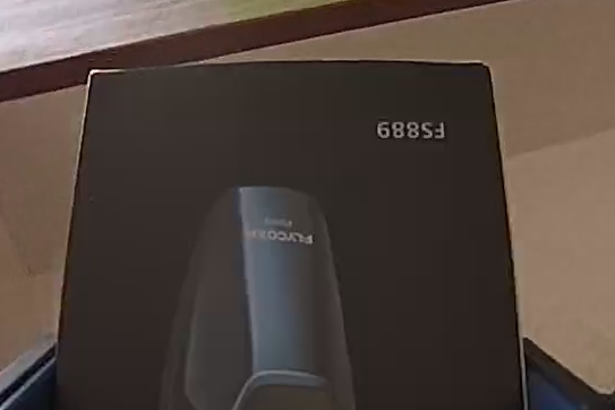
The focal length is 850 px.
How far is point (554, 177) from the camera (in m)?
0.378
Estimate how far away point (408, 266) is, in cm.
13.5
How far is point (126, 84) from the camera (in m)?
0.151
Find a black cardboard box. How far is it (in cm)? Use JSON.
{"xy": [290, 367], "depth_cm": 12.2}
